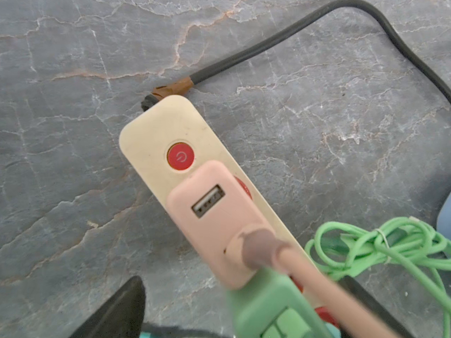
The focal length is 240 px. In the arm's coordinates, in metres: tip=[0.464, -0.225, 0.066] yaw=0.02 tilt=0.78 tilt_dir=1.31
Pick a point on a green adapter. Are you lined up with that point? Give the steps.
Green adapter: at (271, 325)
Spot straight below the gripper: (240, 284)
Error right in the image ≈ 0.006 m
Error up in the image ≈ -0.009 m
Image right, in the arm's axes = (cos(yaw), sin(yaw)) = (cos(0.02), sin(0.02)) = (1.000, 0.020)
Image up, in the arm's axes = (-sin(yaw), cos(yaw)) = (-0.020, 1.000)
Move = error right × image right + error up × image up = 0.006 × (1.000, 0.020) + (-0.009) × (-0.020, 1.000) = (0.006, -0.009) m
New position = tip + move = (0.464, -0.225) + (0.006, -0.009) = (0.470, -0.234) m
Length of the move = √(0.006² + (-0.009)²) = 0.011 m
Lined up (within 0.02 m)? 0.011 < 0.02, so yes
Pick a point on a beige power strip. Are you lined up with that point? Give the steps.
Beige power strip: at (157, 127)
Spot straight below the gripper: (240, 284)
Error right in the image ≈ -0.040 m
Error up in the image ≈ 0.071 m
Image right, in the arm's axes = (cos(yaw), sin(yaw)) = (cos(0.02), sin(0.02)) = (1.000, 0.020)
Image up, in the arm's axes = (-sin(yaw), cos(yaw)) = (-0.020, 1.000)
Move = error right × image right + error up × image up = -0.040 × (1.000, 0.020) + 0.071 × (-0.020, 1.000) = (-0.041, 0.070) m
New position = tip + move = (0.464, -0.225) + (-0.041, 0.070) = (0.423, -0.155) m
Length of the move = √((-0.041)² + 0.070²) = 0.081 m
Lined up (within 0.02 m)? 0.081 ≥ 0.02, so no
